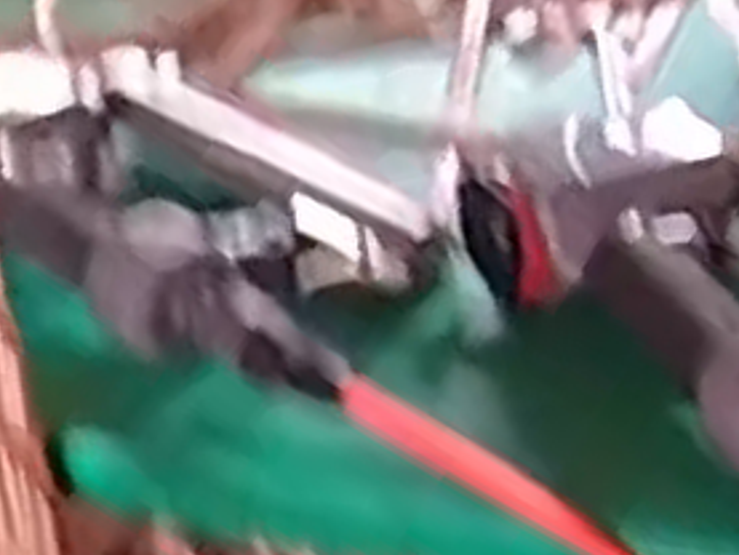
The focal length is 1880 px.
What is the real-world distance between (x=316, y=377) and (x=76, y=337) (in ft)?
0.412

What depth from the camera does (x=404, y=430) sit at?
69.5 centimetres

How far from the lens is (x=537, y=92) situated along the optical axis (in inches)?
36.73

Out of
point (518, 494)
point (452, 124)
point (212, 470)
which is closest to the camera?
point (518, 494)

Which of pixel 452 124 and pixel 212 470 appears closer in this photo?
pixel 212 470

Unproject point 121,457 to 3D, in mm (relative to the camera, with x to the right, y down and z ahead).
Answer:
(-96, 70, 752)

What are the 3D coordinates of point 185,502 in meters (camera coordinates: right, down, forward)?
(-0.071, 0.088, 0.749)

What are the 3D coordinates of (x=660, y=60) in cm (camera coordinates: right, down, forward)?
(15.2, -11.4, 97.8)

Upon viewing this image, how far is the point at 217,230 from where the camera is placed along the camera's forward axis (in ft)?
2.640

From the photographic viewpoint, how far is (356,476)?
72.1cm

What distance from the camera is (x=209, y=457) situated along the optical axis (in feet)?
2.446

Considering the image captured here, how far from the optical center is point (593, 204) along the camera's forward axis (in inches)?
29.37

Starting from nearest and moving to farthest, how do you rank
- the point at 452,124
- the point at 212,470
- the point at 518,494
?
1. the point at 518,494
2. the point at 212,470
3. the point at 452,124

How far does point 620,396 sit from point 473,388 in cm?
5.9

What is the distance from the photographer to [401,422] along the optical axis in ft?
2.279

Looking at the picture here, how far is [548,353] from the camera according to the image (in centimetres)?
72.8

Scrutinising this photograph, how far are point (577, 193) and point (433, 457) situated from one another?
12.8 cm

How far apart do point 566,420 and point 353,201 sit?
18.1cm

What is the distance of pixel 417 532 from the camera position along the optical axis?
70.9 cm

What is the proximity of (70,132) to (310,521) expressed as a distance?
0.857ft

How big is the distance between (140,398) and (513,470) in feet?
0.570

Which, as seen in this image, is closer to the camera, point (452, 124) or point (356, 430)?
point (356, 430)
